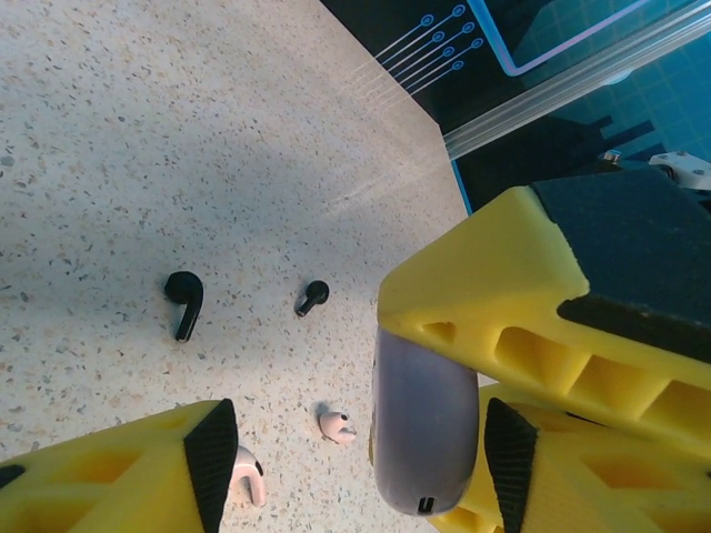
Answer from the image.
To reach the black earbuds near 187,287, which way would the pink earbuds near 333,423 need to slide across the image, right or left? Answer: Left
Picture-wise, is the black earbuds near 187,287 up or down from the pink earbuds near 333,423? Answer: Up
